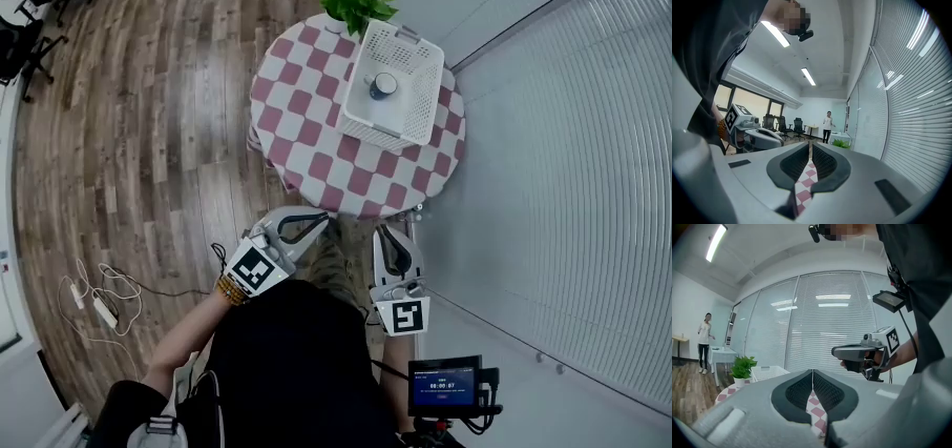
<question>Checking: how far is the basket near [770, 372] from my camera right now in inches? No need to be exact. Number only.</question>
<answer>22</answer>
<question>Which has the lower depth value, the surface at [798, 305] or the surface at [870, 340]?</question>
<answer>surface at [870, 340]</answer>
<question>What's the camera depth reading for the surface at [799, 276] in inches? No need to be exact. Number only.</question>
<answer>43</answer>
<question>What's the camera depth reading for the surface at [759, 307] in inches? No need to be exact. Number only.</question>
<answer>49</answer>
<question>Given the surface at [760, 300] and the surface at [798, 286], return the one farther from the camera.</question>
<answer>surface at [760, 300]</answer>
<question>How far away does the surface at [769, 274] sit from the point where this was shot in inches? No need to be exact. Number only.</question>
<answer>58</answer>
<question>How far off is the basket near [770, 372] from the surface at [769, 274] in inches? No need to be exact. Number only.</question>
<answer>96</answer>
